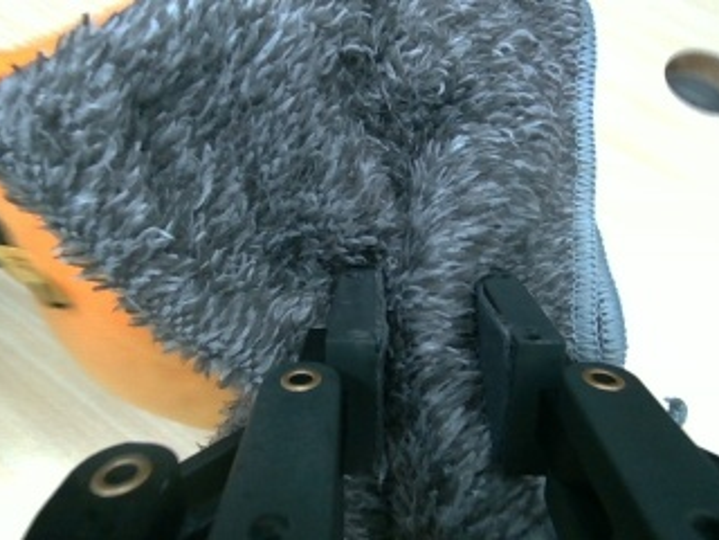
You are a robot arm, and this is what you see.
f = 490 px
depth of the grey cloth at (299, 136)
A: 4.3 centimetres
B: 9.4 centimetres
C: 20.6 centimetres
B
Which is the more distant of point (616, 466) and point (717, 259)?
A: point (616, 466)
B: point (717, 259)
B
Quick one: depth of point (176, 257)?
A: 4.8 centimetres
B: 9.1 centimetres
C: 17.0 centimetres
B
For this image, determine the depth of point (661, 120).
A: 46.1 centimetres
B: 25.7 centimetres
B
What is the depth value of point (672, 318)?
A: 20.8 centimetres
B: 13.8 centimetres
A
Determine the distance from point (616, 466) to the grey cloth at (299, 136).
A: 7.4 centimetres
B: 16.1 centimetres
A
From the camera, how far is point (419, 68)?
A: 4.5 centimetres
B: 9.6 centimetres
B
